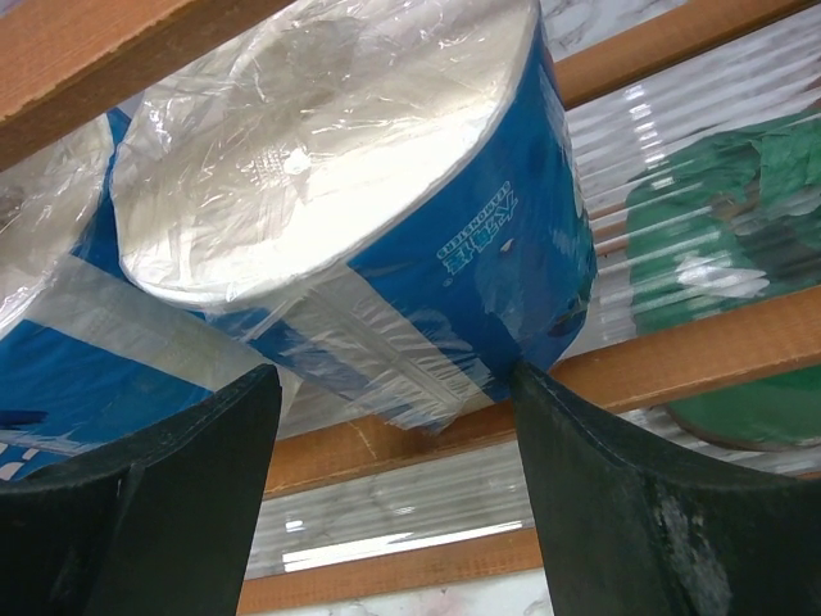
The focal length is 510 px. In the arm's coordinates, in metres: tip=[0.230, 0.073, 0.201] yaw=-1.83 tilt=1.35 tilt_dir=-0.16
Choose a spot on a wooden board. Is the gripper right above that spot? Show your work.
Wooden board: pixel (75, 57)
Where the gripper would land: (393, 377)
Error right in the image: about -0.004 m
Error up in the image: about 0.021 m
Image right, in the arm's axes = (cos(yaw), sin(yaw)) = (cos(-1.83), sin(-1.83)) = (-0.256, -0.967)
Image up, in the arm's axes = (-sin(yaw), cos(yaw)) = (0.967, -0.256)
Move = error right * image right + error up * image up = -0.004 * (-0.256, -0.967) + 0.021 * (0.967, -0.256) = (0.021, -0.002) m
Target = tip + move = (0.230, 0.073) + (0.021, -0.002) = (0.251, 0.071) m
Length of the move = sqrt(0.021^2 + (-0.002)^2) = 0.021 m
Lined up (within 0.02 m)? 0.021 >= 0.02, so no
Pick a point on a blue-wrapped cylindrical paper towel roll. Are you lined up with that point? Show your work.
Blue-wrapped cylindrical paper towel roll: pixel (347, 189)
Where the gripper would land: (393, 377)
Error right in the image: about 0.026 m (as if seen from straight overhead; perspective puts the point's pixel left of the landing spot)
Error up in the image: about 0.009 m
Image right, in the arm's axes = (cos(yaw), sin(yaw)) = (cos(-1.83), sin(-1.83)) = (-0.256, -0.967)
Image up, in the arm's axes = (-sin(yaw), cos(yaw)) = (0.967, -0.256)
Move = error right * image right + error up * image up = 0.026 * (-0.256, -0.967) + 0.009 * (0.967, -0.256) = (0.002, -0.027) m
Target = tip + move = (0.230, 0.073) + (0.002, -0.027) = (0.232, 0.046) m
Length of the move = sqrt(0.002^2 + (-0.027)^2) = 0.027 m
Lined up (within 0.02 m)? 0.027 >= 0.02, so no
